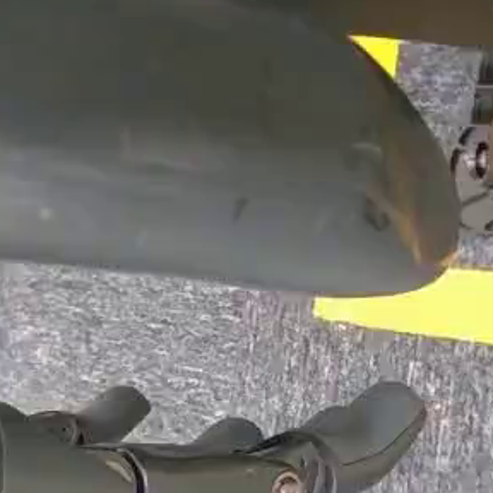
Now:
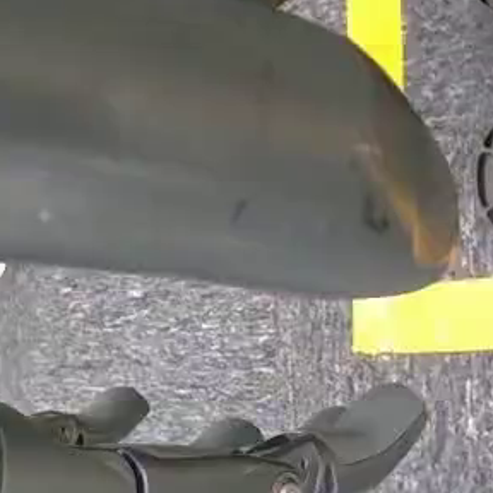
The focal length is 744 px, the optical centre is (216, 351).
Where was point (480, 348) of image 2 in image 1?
[427, 333]
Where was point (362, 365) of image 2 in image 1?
[320, 330]
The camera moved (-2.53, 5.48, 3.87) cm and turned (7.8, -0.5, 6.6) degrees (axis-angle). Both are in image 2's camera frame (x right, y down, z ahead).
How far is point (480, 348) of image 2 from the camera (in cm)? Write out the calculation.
Match in image 1: (427, 333)
Lens distortion: small
Corrected for the turn = (427, 333) rotated by (-7.8, 0.5, -6.6) degrees = (437, 410)
Shift in y = 410 - 348 = 62 px
Pixels from centre = 410 - 351 = 59 px
Depth = (focal length · move down - pixels from centre · move ahead) / shift = (744 · 5.48 - 59 · 3.87) / 62 = (4077.12 - 228.33) / 62 = 3848.79 / 62 = 62.1 cm
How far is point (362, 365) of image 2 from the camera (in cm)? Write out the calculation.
Match in image 1: (320, 330)
Lens distortion: small
Corrected for the turn = (320, 330) rotated by (-7.8, 0.5, -6.6) degrees = (330, 419)
Shift in y = 419 - 365 = 54 px
Pixels from centre = 419 - 351 = 68 px
Depth = (focal length · move down - pixels from centre · move ahead) / shift = (744 · 5.48 - 68 · 3.87) / 54 = (4077.12 - 263.16) / 54 = 3813.96 / 54 = 70.6 cm
